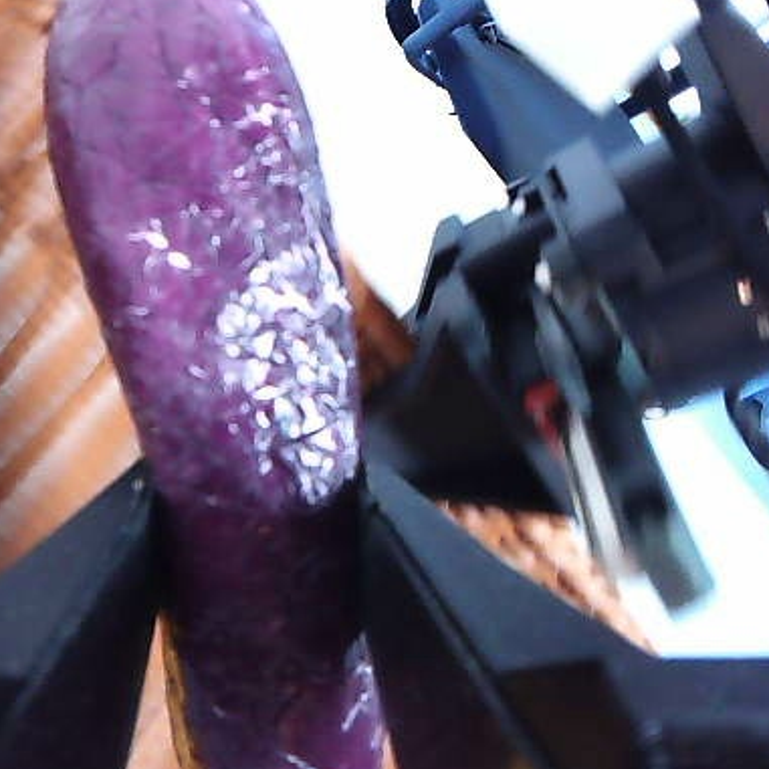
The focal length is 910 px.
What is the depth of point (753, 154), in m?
0.200
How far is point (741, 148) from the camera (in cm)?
20.1
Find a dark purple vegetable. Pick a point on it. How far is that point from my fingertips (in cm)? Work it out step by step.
Where the fingertips would meet: at (256, 485), depth ≈ 13.3 cm
Dark purple vegetable: at (221, 418), depth ≈ 10.0 cm
Ahead = object depth − fingertip depth = 10.0 − 13.3 = -3.3 cm
Right of the fingertips ≈ -0.4 cm
Down from the fingertips ≈ -1.4 cm
Total distance = √(ahead² + right² + down²) = √((-3.3)² + (-0.4)² + (-1.4)²) = 3.6 cm
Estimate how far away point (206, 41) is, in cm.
9.6
